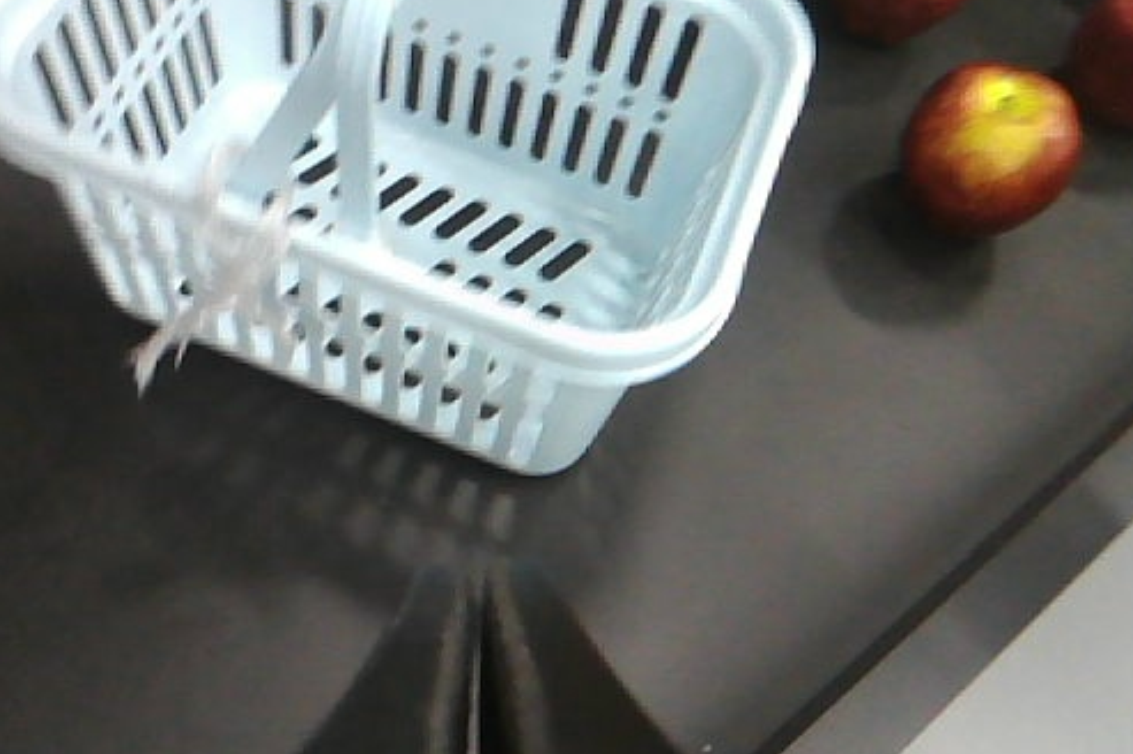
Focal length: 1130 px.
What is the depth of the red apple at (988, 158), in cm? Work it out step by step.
True size ≈ 8.0 cm
Opposite edges: (969, 236), (1011, 66)
Size in pixels = √((1011 - 969)² + (236 - 66)²) = 175 px
Distance from the camera = focal length · true size / size in pixels = 1130 · 8.0 / 175 = 51.7 cm
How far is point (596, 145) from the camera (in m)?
0.516
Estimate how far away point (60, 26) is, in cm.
43.0
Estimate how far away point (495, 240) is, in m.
0.542
